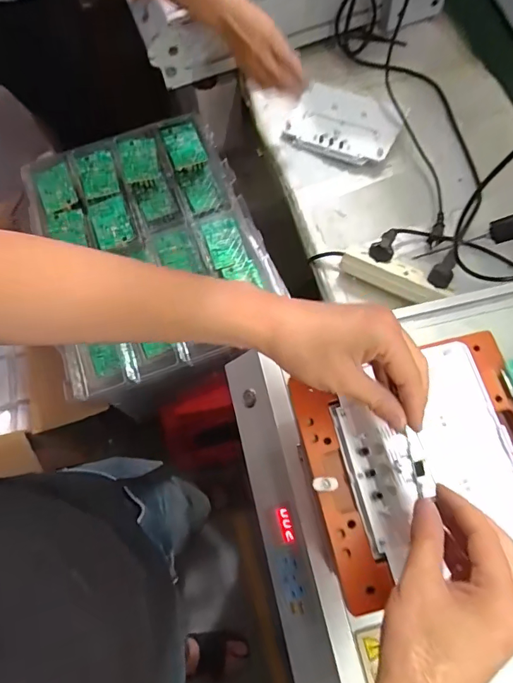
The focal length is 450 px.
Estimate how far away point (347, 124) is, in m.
0.731
